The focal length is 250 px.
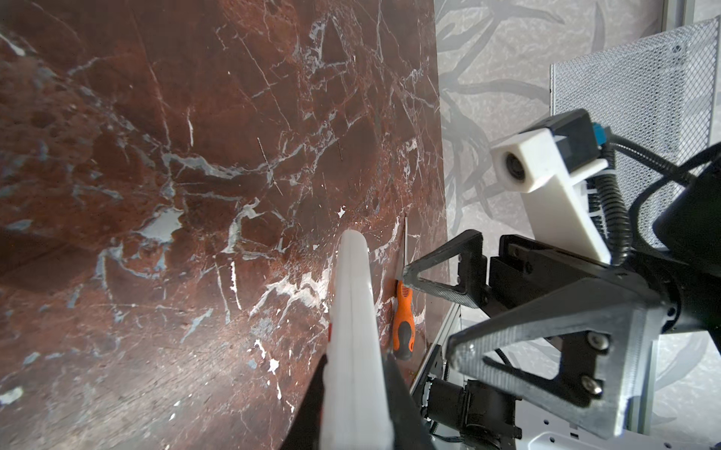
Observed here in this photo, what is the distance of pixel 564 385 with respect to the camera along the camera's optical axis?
12.7 centimetres

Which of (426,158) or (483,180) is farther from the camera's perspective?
(483,180)

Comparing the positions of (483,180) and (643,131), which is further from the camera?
(483,180)

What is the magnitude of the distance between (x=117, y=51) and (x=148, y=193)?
2.52 inches

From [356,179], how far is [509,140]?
161 mm

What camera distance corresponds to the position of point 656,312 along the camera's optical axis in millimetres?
106

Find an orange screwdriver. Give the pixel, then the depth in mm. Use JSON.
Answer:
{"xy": [404, 323], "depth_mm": 355}

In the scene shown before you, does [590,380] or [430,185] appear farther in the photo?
[430,185]

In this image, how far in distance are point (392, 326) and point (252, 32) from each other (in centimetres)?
35.2

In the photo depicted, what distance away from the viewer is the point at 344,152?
0.271 metres

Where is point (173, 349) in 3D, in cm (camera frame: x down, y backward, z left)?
(6.5, -14.0, 10.3)

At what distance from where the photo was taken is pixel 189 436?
0.147 metres

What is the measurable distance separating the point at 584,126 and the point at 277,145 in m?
0.201

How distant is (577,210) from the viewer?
14.8 centimetres

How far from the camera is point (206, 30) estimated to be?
0.154 meters

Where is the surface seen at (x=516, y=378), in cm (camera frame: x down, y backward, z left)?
(7.1, -12.4, -7.7)

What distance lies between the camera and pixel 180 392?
14.3 centimetres

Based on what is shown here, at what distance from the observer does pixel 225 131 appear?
0.540 feet

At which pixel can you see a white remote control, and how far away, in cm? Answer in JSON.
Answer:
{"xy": [353, 311], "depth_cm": 9.4}
